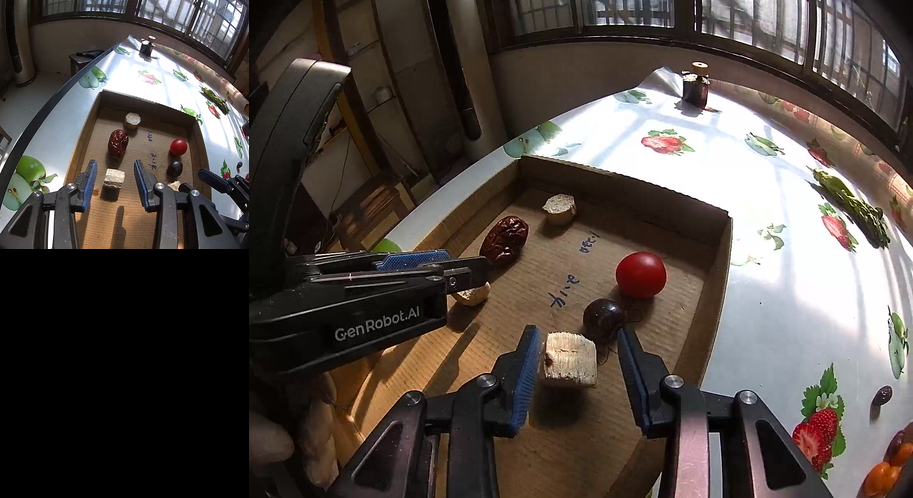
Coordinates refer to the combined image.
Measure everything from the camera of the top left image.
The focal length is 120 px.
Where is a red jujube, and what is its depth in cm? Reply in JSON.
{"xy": [117, 143], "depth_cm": 15.9}
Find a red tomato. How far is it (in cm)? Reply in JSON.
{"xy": [178, 147], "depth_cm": 17.3}
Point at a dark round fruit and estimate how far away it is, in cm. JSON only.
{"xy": [175, 168], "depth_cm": 15.7}
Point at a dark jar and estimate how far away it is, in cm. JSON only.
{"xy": [147, 47], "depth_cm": 42.1}
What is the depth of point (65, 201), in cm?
6.1
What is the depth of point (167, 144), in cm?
19.8
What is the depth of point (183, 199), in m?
0.065
